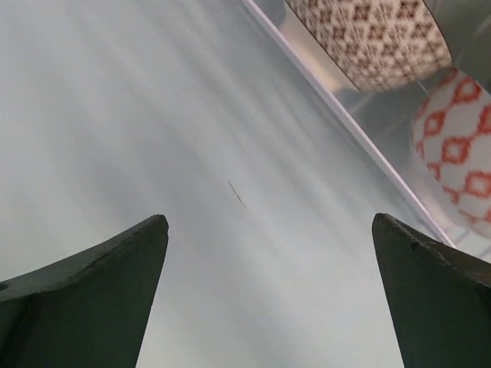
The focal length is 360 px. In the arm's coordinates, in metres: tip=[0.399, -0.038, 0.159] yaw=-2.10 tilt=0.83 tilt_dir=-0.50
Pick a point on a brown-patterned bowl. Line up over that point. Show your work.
Brown-patterned bowl: at (371, 20)
Where the gripper would land: (277, 193)
Gap right in the picture ≈ 0.046 m
Gap up in the picture ≈ 0.090 m
Picture right, in the arm's axes = (cos(yaw), sin(yaw)) = (cos(-2.10), sin(-2.10)) = (-0.505, -0.863)
Picture up, in the arm's axes = (-sin(yaw), cos(yaw)) = (0.863, -0.505)
Move = gap right × picture right + gap up × picture up = 0.046 × (-0.505, -0.863) + 0.090 × (0.863, -0.505) = (0.054, -0.085) m
Goal = tip + move = (0.399, -0.038) + (0.054, -0.085) = (0.453, -0.123) m
Length of the move = √(0.054² + (-0.085)²) = 0.101 m
Lined up before the move (within 0.02 m)? 0.101 ≥ 0.02, so no
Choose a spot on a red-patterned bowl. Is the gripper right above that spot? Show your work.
Red-patterned bowl: at (488, 161)
Where the gripper would land: (277, 193)
Gap right in the picture ≈ 0.105 m
Gap up in the picture ≈ 0.026 m
Picture right, in the arm's axes = (cos(yaw), sin(yaw)) = (cos(-2.10), sin(-2.10)) = (-0.505, -0.863)
Picture up, in the arm's axes = (-sin(yaw), cos(yaw)) = (0.863, -0.505)
Move = gap right × picture right + gap up × picture up = 0.105 × (-0.505, -0.863) + 0.026 × (0.863, -0.505) = (-0.031, -0.104) m
Goal = tip + move = (0.399, -0.038) + (-0.031, -0.104) = (0.368, -0.142) m
Length of the move = √((-0.031)² + (-0.104)²) = 0.109 m
Lined up (within 0.02 m)? 0.109 ≥ 0.02, so no
